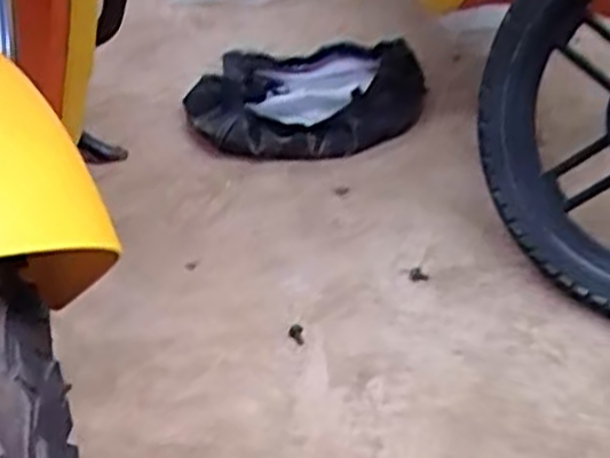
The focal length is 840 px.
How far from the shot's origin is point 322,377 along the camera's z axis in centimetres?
76.9

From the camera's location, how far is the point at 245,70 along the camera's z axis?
1.238 metres

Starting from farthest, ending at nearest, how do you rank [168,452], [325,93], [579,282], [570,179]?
[325,93] → [570,179] → [579,282] → [168,452]

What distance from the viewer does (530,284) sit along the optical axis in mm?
859

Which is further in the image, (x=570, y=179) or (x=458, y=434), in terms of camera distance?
(x=570, y=179)

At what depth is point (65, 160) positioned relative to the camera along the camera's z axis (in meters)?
0.361

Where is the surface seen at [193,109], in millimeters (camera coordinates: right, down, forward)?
(-155, -167, 1167)

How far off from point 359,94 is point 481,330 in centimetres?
44.3

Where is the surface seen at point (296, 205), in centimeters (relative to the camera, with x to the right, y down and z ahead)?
(-1.0, -2.9, 101.9)

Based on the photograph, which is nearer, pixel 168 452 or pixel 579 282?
pixel 168 452

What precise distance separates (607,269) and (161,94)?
71.9 centimetres

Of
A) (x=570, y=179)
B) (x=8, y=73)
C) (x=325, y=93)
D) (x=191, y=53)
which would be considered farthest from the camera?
(x=191, y=53)

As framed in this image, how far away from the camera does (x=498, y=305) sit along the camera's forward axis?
0.824m

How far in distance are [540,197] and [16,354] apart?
0.653 m

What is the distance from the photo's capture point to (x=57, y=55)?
0.574 meters

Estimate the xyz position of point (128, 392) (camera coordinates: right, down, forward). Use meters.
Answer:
(-0.165, 0.153, 0.778)

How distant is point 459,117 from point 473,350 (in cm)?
45.4

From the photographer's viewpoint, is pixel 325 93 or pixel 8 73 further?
pixel 325 93

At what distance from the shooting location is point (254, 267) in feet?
3.021

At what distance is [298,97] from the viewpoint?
1.212 m

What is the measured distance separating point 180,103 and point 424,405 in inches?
24.96

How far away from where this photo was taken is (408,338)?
0.810 metres

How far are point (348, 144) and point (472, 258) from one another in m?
0.279
